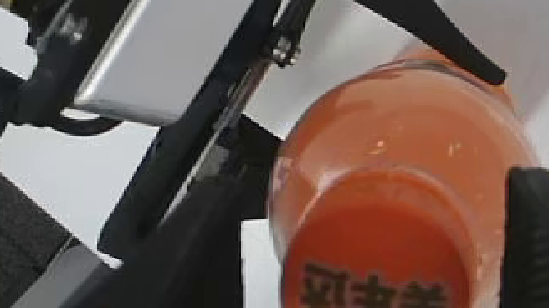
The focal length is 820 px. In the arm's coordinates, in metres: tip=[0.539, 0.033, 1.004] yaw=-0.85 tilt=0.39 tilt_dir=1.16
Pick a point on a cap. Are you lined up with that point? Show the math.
Cap: pixel (377, 305)
Where the gripper would land: (374, 235)
Error right in the picture ≈ 0.001 m
Error up in the picture ≈ -0.009 m
Picture right, in the arm's axes = (cos(yaw), sin(yaw)) = (cos(-0.85), sin(-0.85)) = (0.660, -0.751)
Picture up, in the arm's axes = (-sin(yaw), cos(yaw)) = (0.751, 0.660)
Move = error right × picture right + error up × picture up = 0.001 × (0.660, -0.751) + (-0.009) × (0.751, 0.660) = (-0.006, -0.007) m
Goal = tip + move = (0.539, 0.033) + (-0.006, -0.007) = (0.533, 0.026) m
Length of the move = √((-0.006)² + (-0.007)²) = 0.009 m
Lined up (within 0.02 m)? 0.009 < 0.02, so yes
